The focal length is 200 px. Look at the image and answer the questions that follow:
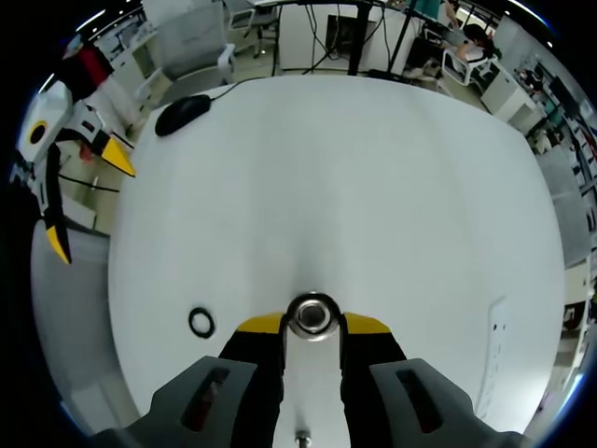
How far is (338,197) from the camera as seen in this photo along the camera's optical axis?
215 millimetres

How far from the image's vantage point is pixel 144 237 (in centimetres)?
19.7

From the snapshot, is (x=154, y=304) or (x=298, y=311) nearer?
(x=298, y=311)

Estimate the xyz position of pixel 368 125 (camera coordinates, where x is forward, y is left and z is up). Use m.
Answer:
(0.250, -0.092, 0.149)

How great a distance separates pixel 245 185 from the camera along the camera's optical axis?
0.218 metres

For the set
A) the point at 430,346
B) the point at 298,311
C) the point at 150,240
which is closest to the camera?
the point at 298,311

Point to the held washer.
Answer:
[291,317]

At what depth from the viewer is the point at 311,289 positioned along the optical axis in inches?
7.37

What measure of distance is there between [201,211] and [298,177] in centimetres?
12.0

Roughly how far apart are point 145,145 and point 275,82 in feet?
0.843

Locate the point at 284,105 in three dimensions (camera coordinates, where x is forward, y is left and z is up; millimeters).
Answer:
(258, 31, 187)

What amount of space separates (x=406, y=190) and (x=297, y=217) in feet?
0.455

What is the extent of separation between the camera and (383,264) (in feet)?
0.639

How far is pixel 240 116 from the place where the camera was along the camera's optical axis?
251 millimetres

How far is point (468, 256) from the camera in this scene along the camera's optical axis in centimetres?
19.8

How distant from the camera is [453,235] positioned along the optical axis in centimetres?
20.5

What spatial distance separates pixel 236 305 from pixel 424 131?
36.4cm
